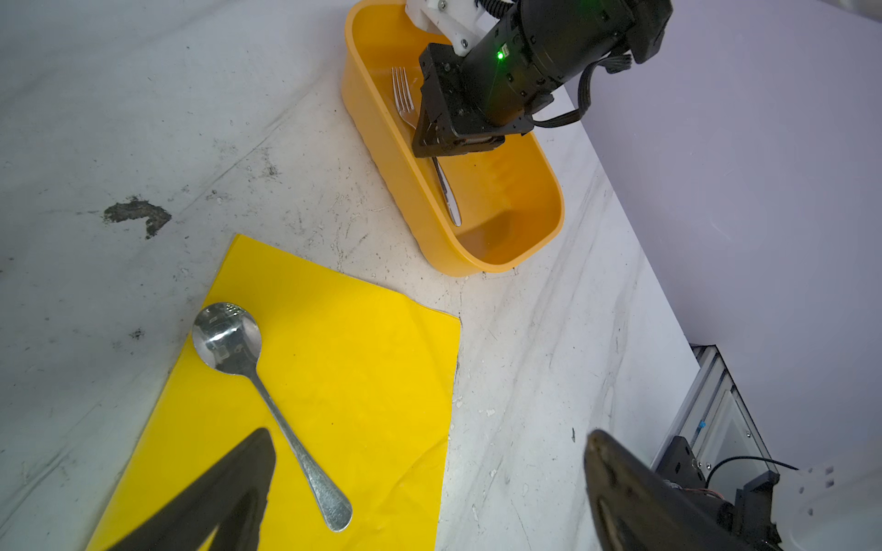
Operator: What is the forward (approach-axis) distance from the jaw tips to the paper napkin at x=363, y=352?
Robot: The paper napkin at x=363, y=352: 13.3 centimetres.
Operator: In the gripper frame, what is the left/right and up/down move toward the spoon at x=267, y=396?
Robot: The alignment correction needed for the spoon at x=267, y=396 in the gripper frame is 10.9 centimetres left and 7.6 centimetres down.
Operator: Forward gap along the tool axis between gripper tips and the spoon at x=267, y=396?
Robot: The spoon at x=267, y=396: 9.1 centimetres.
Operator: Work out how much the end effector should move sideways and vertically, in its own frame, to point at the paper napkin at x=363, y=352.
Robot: The gripper should go 5.3 centimetres left and 7.8 centimetres down.
